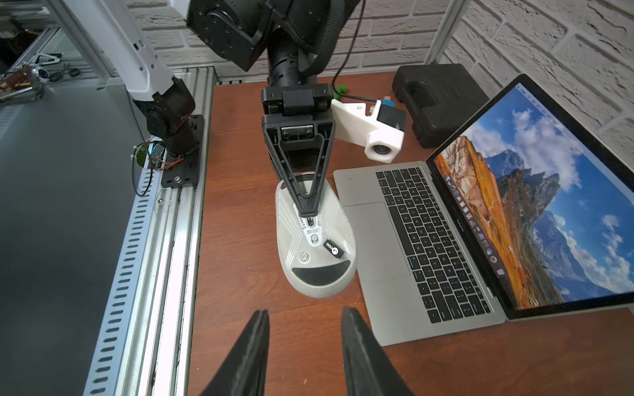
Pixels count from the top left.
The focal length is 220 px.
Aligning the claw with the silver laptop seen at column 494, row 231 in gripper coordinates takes 307 millimetres to the right and 126 millimetres down.
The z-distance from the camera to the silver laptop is 363 millimetres.
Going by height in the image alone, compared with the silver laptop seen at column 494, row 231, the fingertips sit lower.
